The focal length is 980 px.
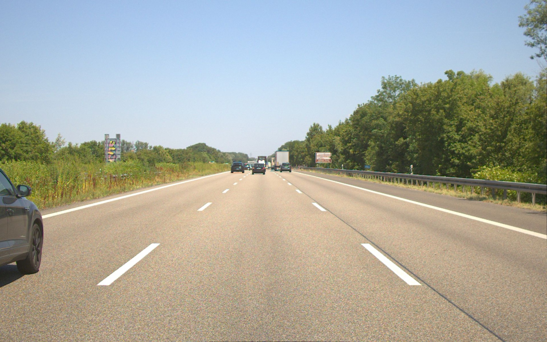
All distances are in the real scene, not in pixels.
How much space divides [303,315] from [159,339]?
1.92 meters

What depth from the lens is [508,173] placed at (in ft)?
152

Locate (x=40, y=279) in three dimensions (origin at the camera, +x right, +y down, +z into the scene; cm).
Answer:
(-298, 143, 1259)

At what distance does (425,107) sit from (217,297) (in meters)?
61.2

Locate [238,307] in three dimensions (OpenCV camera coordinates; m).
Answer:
(-0.35, 1.46, 10.27)

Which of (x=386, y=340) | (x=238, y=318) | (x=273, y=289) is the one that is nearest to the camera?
(x=386, y=340)

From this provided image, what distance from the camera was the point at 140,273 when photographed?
13356mm

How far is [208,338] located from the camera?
847 cm

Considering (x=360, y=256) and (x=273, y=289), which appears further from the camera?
(x=360, y=256)

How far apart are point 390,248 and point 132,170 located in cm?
4229

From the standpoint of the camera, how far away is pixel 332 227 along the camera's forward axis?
893 inches

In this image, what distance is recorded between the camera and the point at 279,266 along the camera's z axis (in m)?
14.2

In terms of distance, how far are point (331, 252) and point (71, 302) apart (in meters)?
6.79

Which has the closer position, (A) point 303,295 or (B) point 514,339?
(B) point 514,339

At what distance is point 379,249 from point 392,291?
18.0 ft

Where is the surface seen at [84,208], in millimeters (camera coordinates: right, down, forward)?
(-5896, 1280, 30673)

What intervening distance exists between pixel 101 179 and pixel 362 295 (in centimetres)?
3157

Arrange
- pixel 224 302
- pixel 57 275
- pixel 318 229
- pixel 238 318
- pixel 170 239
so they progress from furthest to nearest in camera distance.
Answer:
pixel 318 229 > pixel 170 239 > pixel 57 275 > pixel 224 302 > pixel 238 318

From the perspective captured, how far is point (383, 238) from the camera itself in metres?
19.7

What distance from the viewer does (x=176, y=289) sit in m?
11.8

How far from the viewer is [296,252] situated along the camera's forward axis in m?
16.5

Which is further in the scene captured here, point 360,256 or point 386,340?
point 360,256

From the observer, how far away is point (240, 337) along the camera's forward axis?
335 inches
